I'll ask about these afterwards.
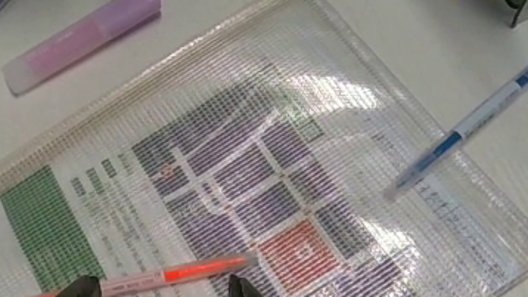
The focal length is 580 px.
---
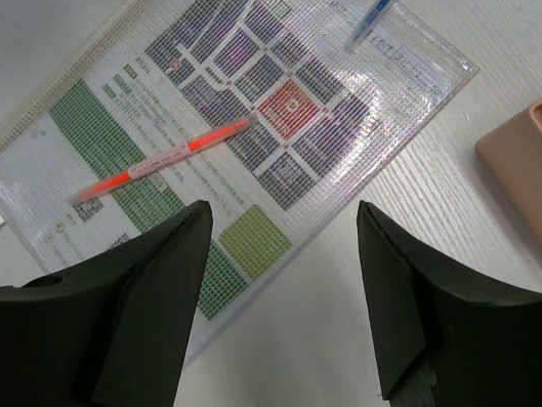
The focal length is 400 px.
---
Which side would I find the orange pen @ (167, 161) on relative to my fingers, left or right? left
